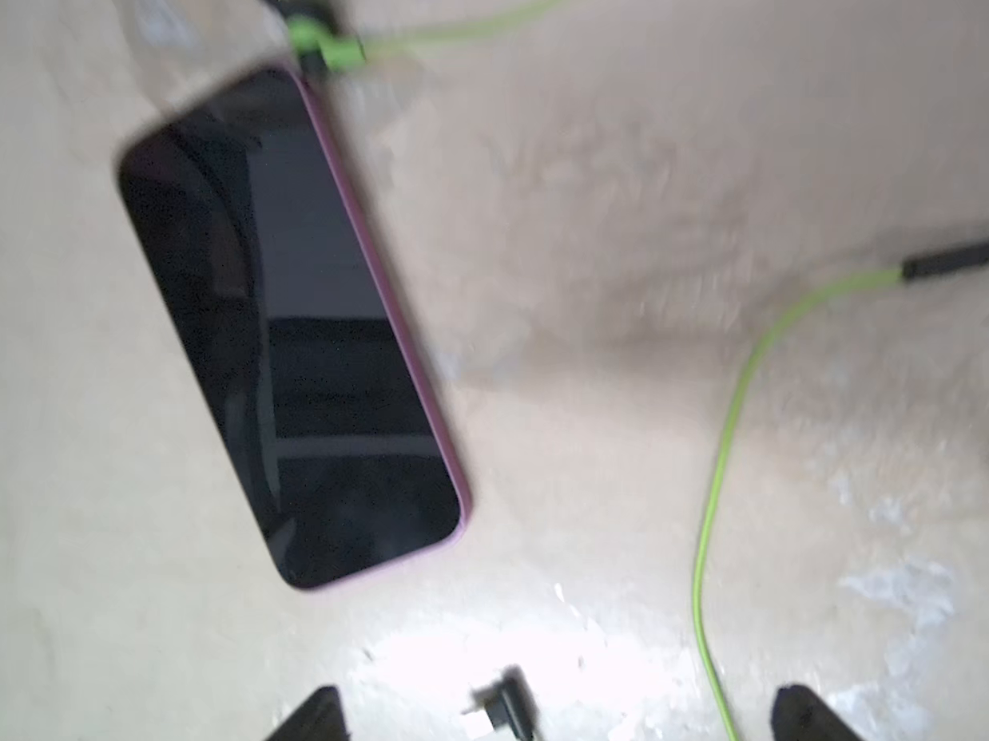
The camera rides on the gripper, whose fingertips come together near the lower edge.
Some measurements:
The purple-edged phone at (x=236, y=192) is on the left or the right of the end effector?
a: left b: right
a
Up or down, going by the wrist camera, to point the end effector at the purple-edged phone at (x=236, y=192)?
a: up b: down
a
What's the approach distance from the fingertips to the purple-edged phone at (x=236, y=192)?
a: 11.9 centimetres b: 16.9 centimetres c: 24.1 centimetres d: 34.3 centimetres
a
